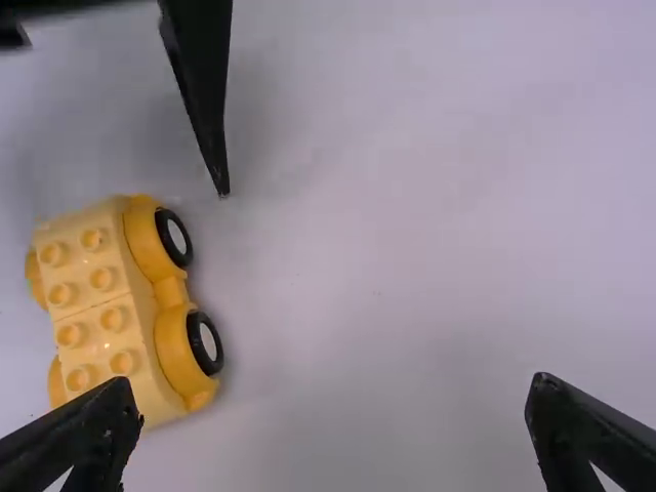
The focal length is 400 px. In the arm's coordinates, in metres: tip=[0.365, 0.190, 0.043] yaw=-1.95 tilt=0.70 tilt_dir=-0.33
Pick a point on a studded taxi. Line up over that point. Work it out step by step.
Studded taxi: at (118, 309)
Spot straight below the gripper: (341, 377)
Gap right in the image ≈ -0.079 m
Gap up in the image ≈ 0.026 m
Image right, in the arm's axes = (cos(yaw), sin(yaw)) = (cos(-1.95), sin(-1.95)) = (-0.370, -0.929)
Image up, in the arm's axes = (-sin(yaw), cos(yaw)) = (0.929, -0.370)
Move = gap right × image right + gap up × image up = -0.079 × (-0.370, -0.929) + 0.026 × (0.929, -0.370) = (0.053, 0.064) m
New position = tip + move = (0.365, 0.190) + (0.053, 0.064) = (0.418, 0.254) m
Distance to move = √(0.053² + 0.064²) = 0.083 m
Lined up before moving (within 0.02 m)? 0.083 ≥ 0.02, so no
